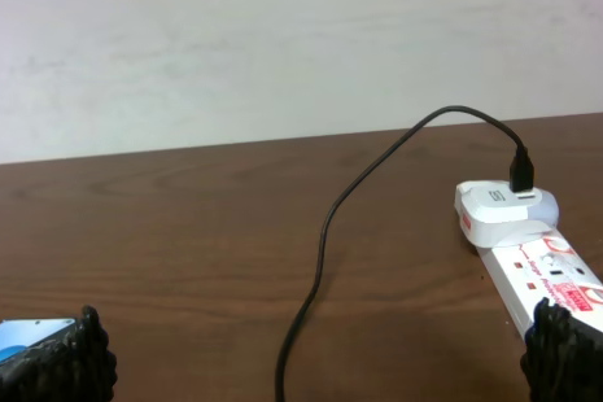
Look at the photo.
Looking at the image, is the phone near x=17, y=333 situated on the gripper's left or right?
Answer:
To grasp the phone near x=17, y=333, the jaws have to slide left.
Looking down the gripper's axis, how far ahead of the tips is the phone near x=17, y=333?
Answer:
To be level with the phone near x=17, y=333, the gripper must still advance 0.193 m.
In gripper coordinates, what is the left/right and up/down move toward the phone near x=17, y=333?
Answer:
To line the gripper up with the phone near x=17, y=333 in its own frame, it should move 0.243 m to the left and 0.169 m down.
